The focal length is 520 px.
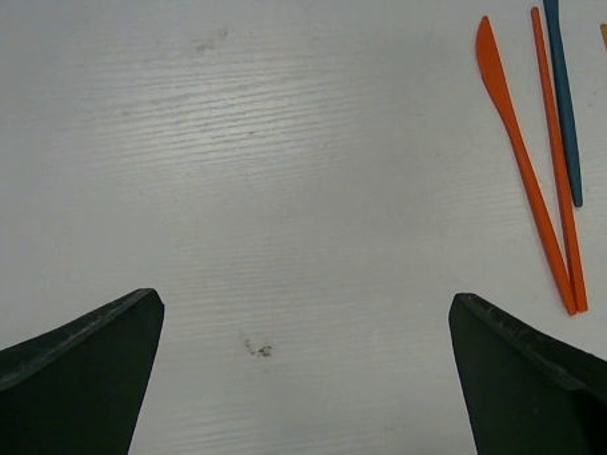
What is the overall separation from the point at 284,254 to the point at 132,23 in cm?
16.5

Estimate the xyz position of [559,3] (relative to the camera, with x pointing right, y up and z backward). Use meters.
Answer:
(0.157, 0.137, -0.314)

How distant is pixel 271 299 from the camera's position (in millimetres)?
305

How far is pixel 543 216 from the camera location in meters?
0.303

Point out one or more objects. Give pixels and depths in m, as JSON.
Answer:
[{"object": "white tabletop", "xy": [238, 115], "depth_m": 0.312}, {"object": "teal knife", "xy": [555, 50], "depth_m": 0.311}, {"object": "red-orange knife", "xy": [519, 160], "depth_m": 0.307}]

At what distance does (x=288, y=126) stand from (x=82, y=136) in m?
0.122

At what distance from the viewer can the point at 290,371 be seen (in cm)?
30.2

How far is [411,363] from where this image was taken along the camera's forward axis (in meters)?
0.302

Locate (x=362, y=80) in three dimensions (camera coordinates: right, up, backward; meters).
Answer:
(0.035, 0.087, -0.313)

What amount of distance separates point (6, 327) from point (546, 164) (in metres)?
0.334

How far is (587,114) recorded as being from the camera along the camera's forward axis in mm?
309

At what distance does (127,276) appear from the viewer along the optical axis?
30.7 cm

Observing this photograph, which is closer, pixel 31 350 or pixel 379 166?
pixel 31 350

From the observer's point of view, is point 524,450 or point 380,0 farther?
point 380,0

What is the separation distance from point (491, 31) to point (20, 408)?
1.038ft

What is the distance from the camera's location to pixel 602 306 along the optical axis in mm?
302

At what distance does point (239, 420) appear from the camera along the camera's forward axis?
0.301 meters
